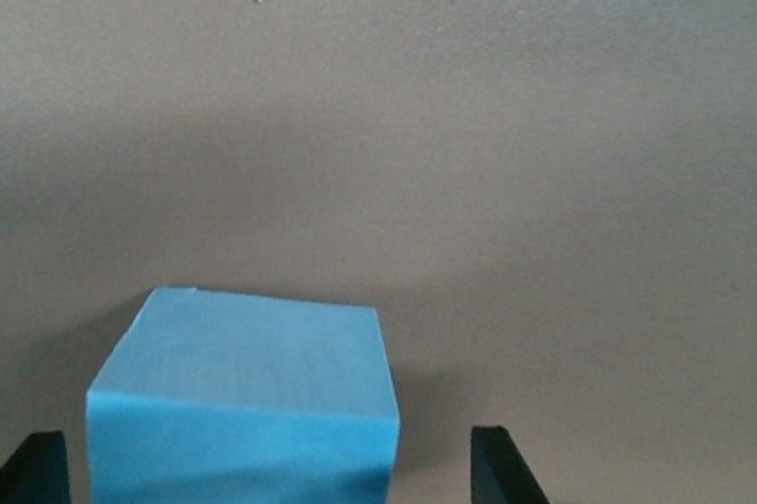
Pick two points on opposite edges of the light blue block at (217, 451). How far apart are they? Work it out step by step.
True size ≈ 5.7 cm
Edge pixels: (88, 450), (393, 453)
Size in the image = √((393 - 88)² + (453 - 450)²) = 305 px
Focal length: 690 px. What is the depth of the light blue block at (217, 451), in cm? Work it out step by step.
Depth = focal length · true size / size in the image = 690 · 5.7 / 305 = 12.9 cm
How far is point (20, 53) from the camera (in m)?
0.171
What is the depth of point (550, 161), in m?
0.178
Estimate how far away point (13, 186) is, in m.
0.177
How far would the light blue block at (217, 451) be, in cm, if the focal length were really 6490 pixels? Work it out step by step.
Depth = focal length · true size / size in the image = 6490 · 5.7 / 305 = 121.3 cm
